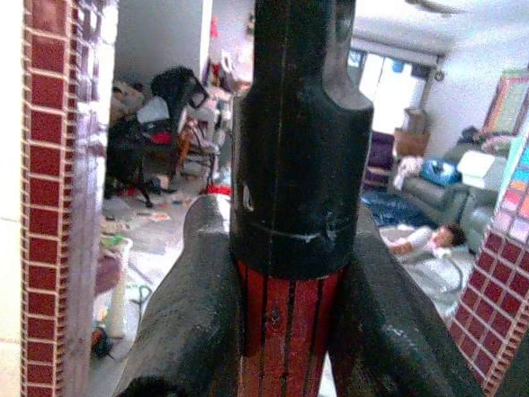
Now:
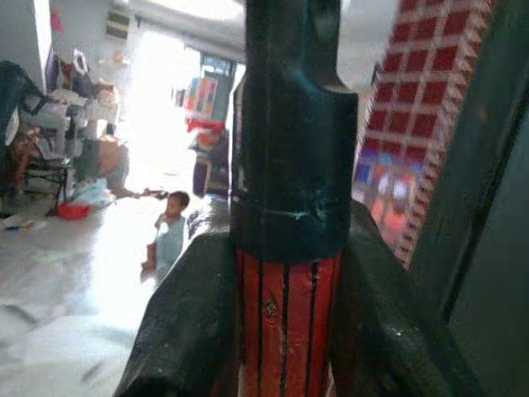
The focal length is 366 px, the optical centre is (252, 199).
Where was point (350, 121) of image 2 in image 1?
on the gripper
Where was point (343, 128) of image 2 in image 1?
on the gripper
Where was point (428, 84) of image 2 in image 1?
out of view
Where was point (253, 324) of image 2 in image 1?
on the gripper
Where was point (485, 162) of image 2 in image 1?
out of view
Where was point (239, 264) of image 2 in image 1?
on the gripper
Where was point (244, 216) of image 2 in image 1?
on the gripper
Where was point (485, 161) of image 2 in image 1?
out of view
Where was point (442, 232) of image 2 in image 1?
out of view
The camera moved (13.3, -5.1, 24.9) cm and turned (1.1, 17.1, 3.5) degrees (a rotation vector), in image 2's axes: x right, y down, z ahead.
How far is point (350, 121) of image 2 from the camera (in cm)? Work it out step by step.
In image 1: it moves with the camera, so can't triangulate
Depth ~ 6.2 cm
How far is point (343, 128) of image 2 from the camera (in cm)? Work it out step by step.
In image 1: it moves with the camera, so can't triangulate
Depth ~ 6.0 cm
